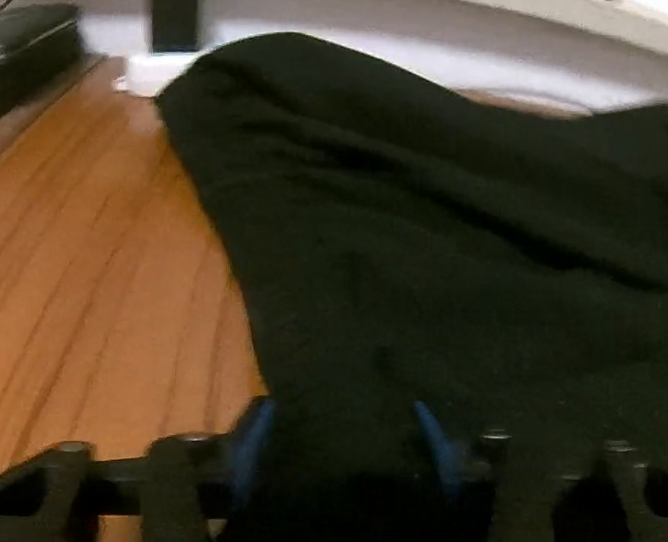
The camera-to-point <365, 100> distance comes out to twenty-nine centimetres.
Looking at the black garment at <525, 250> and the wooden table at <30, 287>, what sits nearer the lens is the wooden table.
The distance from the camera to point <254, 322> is twenty-one centimetres.
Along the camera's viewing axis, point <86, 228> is twenty-five centimetres out.
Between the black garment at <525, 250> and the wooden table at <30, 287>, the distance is twenty-two centimetres.
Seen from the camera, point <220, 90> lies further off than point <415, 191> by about four centimetres.
